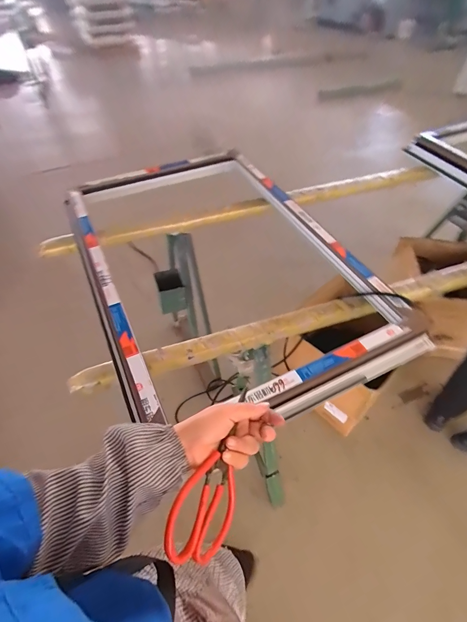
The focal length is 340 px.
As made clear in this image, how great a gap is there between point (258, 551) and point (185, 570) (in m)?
1.152

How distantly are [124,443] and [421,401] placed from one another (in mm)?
1645

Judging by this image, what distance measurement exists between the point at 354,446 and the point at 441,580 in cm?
54.4

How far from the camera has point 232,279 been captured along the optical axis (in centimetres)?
226.1

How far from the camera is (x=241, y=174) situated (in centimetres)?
137.7

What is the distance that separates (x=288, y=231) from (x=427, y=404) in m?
1.218

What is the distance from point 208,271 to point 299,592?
1.702 metres

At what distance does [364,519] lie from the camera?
138.0 cm

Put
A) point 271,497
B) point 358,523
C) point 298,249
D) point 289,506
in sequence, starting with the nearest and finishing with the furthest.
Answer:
point 271,497, point 358,523, point 289,506, point 298,249

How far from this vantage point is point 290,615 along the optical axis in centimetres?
126.4

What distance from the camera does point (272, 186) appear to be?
114.8 cm

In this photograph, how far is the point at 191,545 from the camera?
0.356m

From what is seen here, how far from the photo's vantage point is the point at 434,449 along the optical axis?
4.826ft

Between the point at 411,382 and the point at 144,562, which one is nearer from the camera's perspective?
the point at 144,562

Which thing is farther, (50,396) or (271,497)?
(50,396)

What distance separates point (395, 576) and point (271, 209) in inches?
70.24

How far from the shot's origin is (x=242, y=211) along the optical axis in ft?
3.947

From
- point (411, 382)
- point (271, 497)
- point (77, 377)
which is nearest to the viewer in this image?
point (77, 377)

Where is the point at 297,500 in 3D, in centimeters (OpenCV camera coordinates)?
(29.5, 86.7, 151.3)

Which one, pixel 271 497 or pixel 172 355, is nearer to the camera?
pixel 172 355

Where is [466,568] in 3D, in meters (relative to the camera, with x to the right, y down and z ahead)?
(0.827, 0.911, 1.149)

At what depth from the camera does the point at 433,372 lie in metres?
1.688

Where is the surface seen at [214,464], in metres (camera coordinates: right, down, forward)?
(-0.022, 0.178, 0.389)
